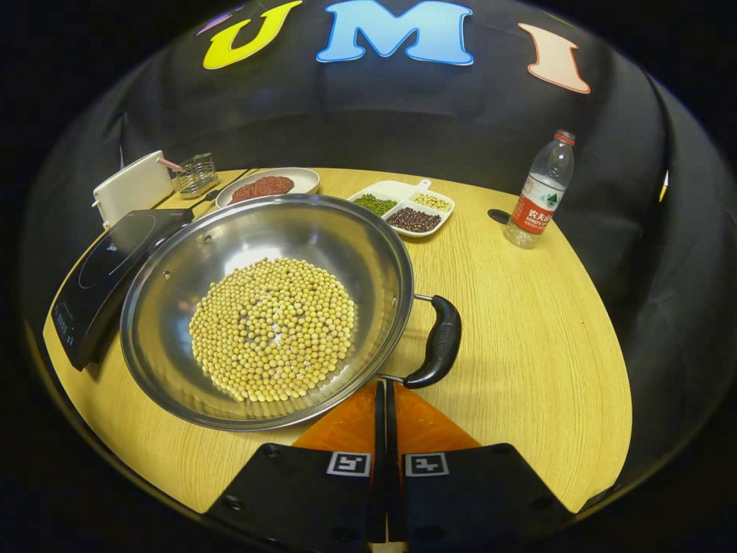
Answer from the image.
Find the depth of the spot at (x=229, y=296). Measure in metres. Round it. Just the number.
0.23
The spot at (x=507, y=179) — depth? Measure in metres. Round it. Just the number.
0.49
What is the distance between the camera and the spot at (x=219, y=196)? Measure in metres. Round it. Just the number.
0.39
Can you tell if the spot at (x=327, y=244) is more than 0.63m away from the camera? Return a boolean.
False
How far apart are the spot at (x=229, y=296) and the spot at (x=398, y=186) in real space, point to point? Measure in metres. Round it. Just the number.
0.37
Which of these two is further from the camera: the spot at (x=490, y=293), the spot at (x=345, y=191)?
spot at (x=345, y=191)
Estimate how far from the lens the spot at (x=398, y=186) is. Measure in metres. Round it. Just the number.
0.45
